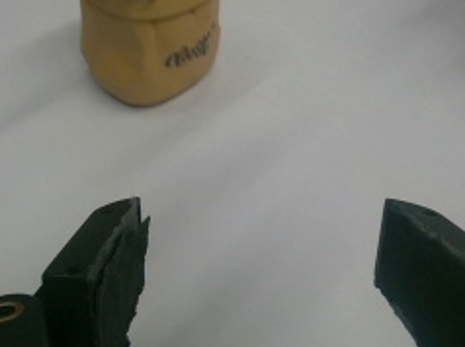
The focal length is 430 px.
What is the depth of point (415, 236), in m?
0.086
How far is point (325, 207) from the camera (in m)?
0.237
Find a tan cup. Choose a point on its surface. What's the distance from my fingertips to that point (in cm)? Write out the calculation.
Where the fingertips would meet: at (261, 231), depth ~ 11.4 cm
Tan cup: at (149, 32), depth ~ 21.9 cm
Forward = object depth - fingertip depth = 21.9 - 11.4 = 10.5 cm
Right of the fingertips ~ -4.9 cm
Down from the fingertips ~ -9.6 cm
Straight-line distance = sqrt(forward**2 + right**2 + down**2) = sqrt(10.5**2 + (-4.9)**2 + (-9.6)**2) = 15.0 cm
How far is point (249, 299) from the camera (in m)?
0.205
